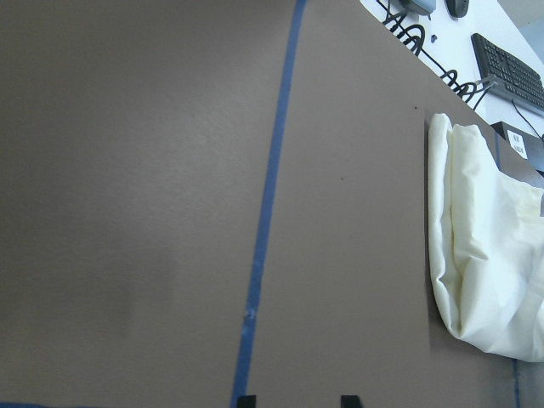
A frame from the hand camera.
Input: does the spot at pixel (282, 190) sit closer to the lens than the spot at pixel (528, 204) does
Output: yes
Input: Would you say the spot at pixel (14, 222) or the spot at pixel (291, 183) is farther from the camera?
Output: the spot at pixel (291, 183)
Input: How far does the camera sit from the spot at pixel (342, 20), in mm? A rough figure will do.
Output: 388 mm
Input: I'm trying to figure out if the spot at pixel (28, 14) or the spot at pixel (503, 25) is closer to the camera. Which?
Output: the spot at pixel (28, 14)
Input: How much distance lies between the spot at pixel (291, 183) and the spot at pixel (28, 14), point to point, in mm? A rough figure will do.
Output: 187 mm
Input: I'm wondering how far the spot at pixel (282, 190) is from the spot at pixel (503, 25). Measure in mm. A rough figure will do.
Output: 1202 mm
